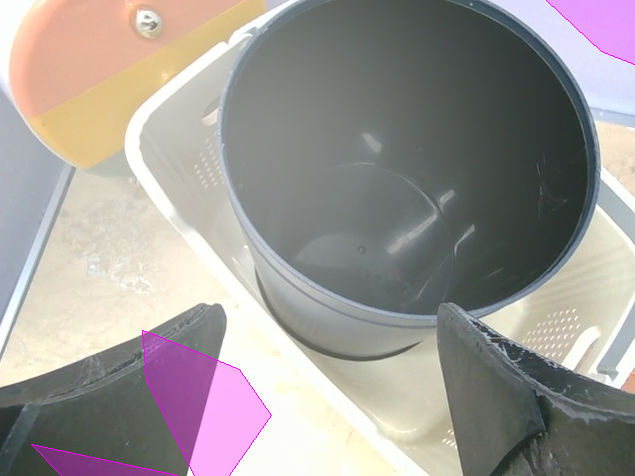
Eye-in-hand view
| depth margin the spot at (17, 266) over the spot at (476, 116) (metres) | 0.147 |
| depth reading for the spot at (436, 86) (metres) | 0.352 |
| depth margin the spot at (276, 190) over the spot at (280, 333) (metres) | 0.134 |
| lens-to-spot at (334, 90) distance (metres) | 0.372 |
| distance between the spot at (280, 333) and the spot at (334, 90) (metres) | 0.211 |
